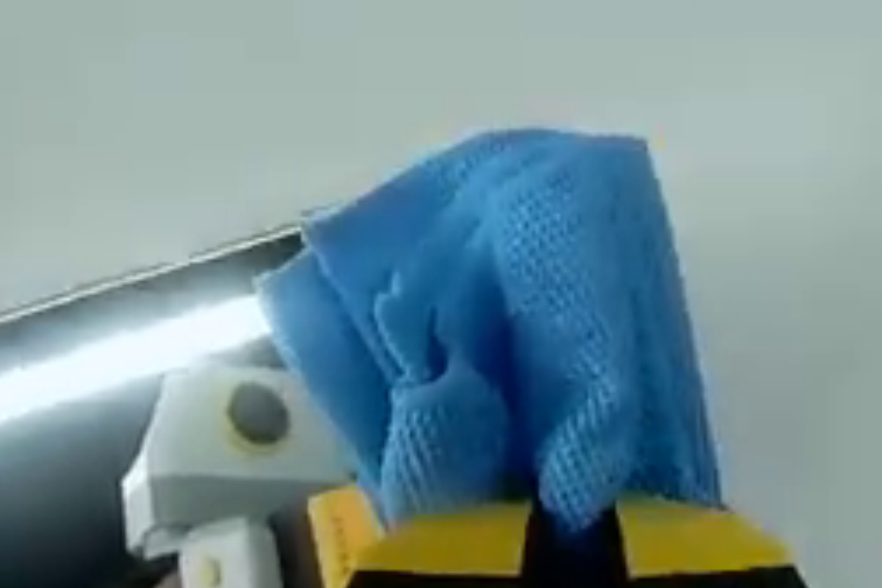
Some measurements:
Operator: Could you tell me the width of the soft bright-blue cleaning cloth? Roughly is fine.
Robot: 65 mm
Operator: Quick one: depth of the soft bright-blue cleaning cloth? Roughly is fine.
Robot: 116 mm
